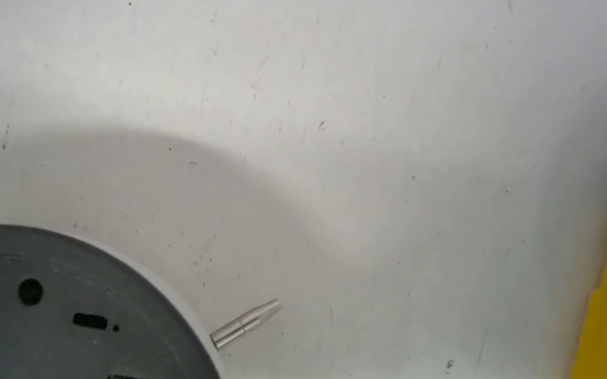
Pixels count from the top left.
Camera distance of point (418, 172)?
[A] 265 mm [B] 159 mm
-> B
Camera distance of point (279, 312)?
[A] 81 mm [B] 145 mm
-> B
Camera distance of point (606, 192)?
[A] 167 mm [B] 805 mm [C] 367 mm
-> A
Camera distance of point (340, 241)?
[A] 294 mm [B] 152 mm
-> B
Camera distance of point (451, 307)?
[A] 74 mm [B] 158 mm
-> B
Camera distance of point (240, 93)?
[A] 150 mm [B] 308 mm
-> A
